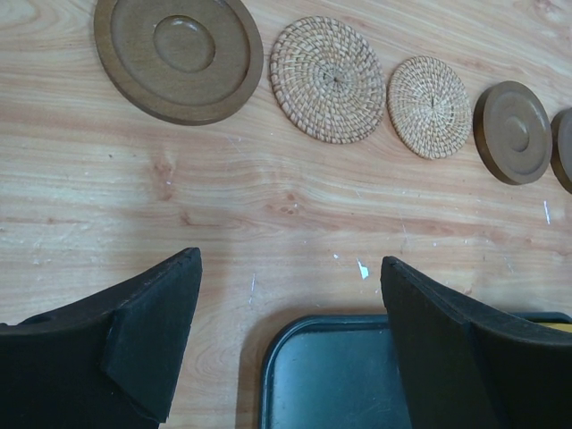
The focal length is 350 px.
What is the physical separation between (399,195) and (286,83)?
0.134 m

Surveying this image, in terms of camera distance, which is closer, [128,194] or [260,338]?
[128,194]

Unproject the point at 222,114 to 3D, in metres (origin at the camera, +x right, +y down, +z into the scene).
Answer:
(-0.047, -0.071, 0.240)

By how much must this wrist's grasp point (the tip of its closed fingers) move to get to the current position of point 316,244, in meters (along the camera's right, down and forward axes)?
(0.020, 0.002, 0.118)

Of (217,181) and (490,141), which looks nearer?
(217,181)

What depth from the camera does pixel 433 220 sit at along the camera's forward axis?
1.038ft

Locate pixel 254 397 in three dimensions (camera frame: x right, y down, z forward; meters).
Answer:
(-0.025, 0.123, 0.237)

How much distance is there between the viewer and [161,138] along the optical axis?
23.0cm

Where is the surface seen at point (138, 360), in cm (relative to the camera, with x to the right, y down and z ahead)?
(-4.0, 3.8, 9.1)

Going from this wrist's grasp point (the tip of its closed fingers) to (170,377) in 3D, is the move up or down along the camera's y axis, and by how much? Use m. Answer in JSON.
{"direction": "down", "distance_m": 0.034}

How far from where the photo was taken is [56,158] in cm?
20.5

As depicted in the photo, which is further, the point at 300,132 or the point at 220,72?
the point at 300,132

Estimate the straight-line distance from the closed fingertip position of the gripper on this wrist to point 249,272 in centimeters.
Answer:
10.2

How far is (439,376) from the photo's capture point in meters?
0.089

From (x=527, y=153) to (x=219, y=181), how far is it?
328 mm

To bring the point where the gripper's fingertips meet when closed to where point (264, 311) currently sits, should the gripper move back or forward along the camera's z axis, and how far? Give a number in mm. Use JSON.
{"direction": "forward", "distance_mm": 97}

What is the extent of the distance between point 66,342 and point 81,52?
0.219 metres

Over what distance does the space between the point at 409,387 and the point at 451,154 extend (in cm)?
26.9

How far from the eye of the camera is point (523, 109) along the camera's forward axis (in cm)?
36.9

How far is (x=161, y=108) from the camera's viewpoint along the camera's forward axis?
0.223 meters

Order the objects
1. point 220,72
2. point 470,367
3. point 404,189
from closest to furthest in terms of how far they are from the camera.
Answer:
1. point 470,367
2. point 220,72
3. point 404,189

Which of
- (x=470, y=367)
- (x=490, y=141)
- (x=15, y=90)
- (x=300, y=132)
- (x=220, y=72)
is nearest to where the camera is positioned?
(x=470, y=367)

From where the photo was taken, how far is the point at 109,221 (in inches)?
8.40

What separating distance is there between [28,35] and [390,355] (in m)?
0.333

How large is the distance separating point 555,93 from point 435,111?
208mm

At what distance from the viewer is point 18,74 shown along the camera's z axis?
0.202m

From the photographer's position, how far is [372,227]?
11.39 inches
